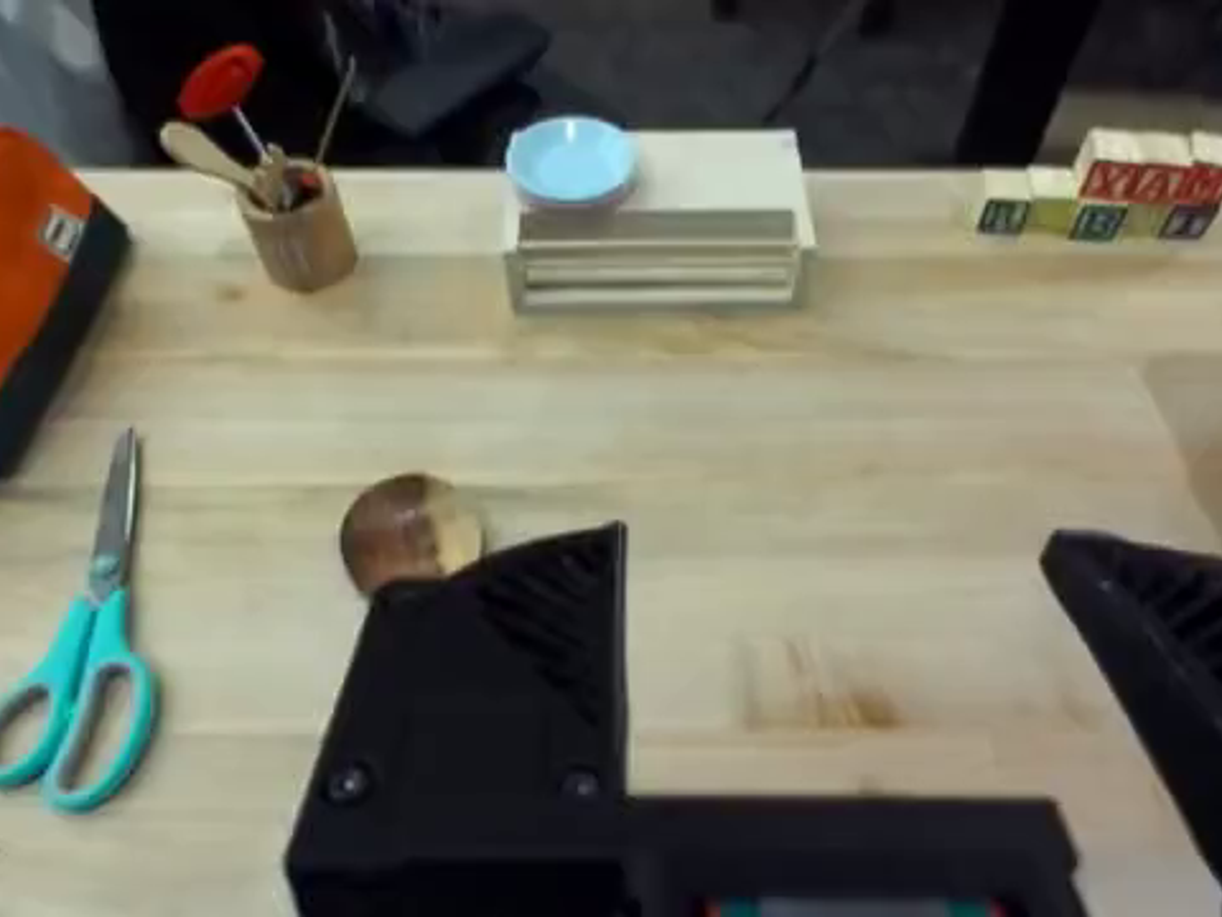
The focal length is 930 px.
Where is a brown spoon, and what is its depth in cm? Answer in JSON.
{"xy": [411, 531], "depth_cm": 47.2}
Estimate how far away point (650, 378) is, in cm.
55.0
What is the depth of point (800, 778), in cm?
42.0
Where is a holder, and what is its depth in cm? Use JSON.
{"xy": [301, 238], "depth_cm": 55.9}
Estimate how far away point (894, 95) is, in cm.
222.4
